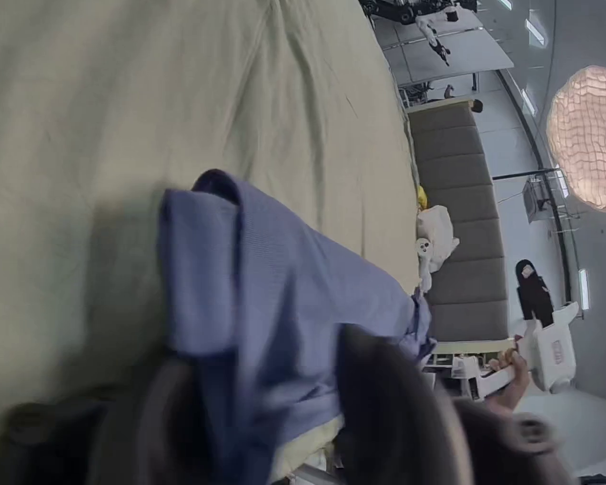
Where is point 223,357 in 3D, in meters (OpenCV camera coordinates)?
(-0.025, 0.038, 0.081)

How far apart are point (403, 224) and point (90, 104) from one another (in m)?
0.671

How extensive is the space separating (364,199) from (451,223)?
2.752ft

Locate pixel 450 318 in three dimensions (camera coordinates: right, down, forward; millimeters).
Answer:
(564, 298, 919)

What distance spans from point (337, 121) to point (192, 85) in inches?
8.56

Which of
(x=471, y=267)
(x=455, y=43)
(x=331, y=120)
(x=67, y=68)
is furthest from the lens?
(x=455, y=43)

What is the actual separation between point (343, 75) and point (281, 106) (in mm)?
233

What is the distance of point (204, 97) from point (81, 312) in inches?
4.60

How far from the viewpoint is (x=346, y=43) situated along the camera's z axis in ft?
1.378

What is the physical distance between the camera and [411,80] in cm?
247.4

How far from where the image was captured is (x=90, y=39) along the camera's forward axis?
64 millimetres

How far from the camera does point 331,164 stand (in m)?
0.265

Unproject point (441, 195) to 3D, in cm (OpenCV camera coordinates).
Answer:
(60.2, -19.1, 106.0)

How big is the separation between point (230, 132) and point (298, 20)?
21.7 centimetres

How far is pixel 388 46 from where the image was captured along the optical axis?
2.854 meters

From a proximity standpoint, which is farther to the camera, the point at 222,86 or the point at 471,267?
the point at 471,267

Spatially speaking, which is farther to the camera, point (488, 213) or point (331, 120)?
point (488, 213)

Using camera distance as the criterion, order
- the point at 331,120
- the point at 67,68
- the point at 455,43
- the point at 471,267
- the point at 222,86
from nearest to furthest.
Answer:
the point at 67,68, the point at 222,86, the point at 331,120, the point at 471,267, the point at 455,43

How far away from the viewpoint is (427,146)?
3.762 feet

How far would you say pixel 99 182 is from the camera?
0.078 metres

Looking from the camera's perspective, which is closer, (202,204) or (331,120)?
(202,204)

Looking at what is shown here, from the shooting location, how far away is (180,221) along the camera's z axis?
74mm

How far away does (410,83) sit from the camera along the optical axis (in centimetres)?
247.3
